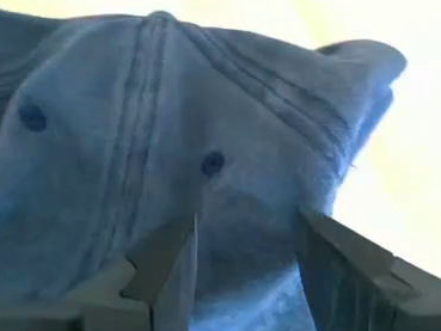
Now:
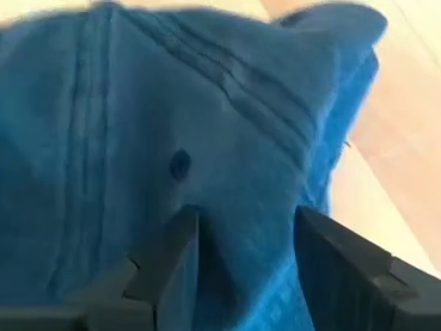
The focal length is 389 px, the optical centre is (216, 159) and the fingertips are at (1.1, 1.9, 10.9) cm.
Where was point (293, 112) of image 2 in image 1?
[336, 129]
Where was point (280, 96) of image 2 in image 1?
[325, 114]
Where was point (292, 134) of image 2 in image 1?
[333, 147]
